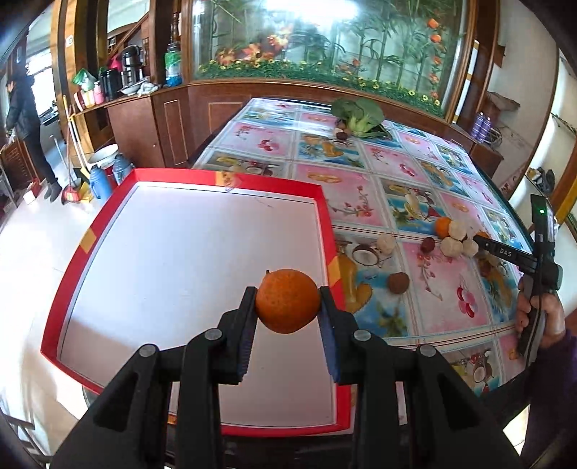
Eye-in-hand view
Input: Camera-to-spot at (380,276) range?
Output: Depth: 22.4 centimeters.
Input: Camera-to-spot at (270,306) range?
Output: Depth: 9.9 centimeters.
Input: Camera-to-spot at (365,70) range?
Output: Depth: 103.5 centimeters.
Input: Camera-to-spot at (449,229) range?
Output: Depth: 24.8 centimeters.
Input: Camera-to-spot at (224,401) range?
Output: Depth: 12.6 centimeters.
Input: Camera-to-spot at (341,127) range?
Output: Depth: 47.8 centimeters.
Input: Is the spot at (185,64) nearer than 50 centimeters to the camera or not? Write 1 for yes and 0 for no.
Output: 0
